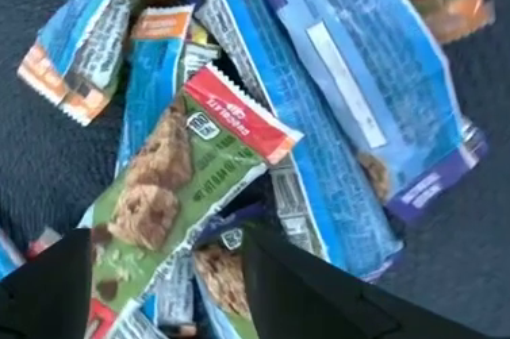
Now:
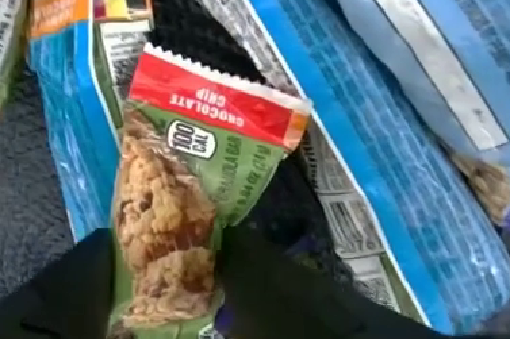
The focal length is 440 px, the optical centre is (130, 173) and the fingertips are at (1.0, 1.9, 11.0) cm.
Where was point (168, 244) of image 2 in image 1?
[153, 179]
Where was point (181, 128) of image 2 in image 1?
[201, 118]
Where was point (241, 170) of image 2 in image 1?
[222, 158]
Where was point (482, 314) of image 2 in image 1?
[366, 262]
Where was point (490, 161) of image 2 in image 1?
[377, 157]
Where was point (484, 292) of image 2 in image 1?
[369, 247]
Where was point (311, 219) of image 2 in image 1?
[265, 193]
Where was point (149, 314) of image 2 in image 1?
[126, 229]
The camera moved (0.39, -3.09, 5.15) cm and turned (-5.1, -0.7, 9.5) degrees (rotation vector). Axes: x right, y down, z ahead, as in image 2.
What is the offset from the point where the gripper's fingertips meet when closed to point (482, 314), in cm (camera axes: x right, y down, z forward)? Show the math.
In image 1: (366, 262)
Lens distortion: small
Corrected for the turn = (366, 262) rotated by (5.1, 0.7, -9.5) degrees = (379, 182)
Disparity in y = 182 - 314 = -132 px
Pixels from centre = 182 - 173 = 9 px
Depth = (focal length * move down - pixels from centre * move ahead) / disparity = (440 * (-3.09) - 9 * 5.15) / (-132) = (-1359.6 - 46.35) / (-132) = -1405.95 / (-132) = 10.7 cm
Right of the camera ~ 8.7 cm
Down from the camera ~ 3.5 cm
From the fingertips = (right, down, depth) - fingertips = (8.7, 3.5, 10.7) - (1.0, 1.9, 11.0) = (7.7, 1.6, -0.3) cm
Would closing now pinch that exact spot? no
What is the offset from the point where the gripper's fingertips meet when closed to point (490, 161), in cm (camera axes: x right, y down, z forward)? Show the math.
In image 1: (377, 157)
Lens distortion: small
Corrected for the turn = (377, 157) rotated by (5.1, 0.7, -9.5) degrees = (378, 76)
Disparity in x = 378 - 490 = -112 px
Pixels from centre = 378 - 130 = 248 px
Depth = (focal length * move right - pixels from centre * move ahead) / disparity = (440 * 0.39 - 248 * 5.15) / (-112) = (171.6 - 1277.2) / (-112) = -1105.6 / (-112) = 9.9 cm
Right of the camera = (x - centre x) * depth / focal length = (490 - 130) * 9.9 / 440 = 8.1 cm
Down from the camera = (y - centre y) * depth / focal length = (161 - 173) * 9.9 / 440 = -0.3 cm
From the fingertips = (right, down, depth) - fingertips = (8.1, -0.3, 9.9) - (1.0, 1.9, 11.0) = (7.1, -2.2, -1.1) cm
Would closing now pinch that exact spot? no
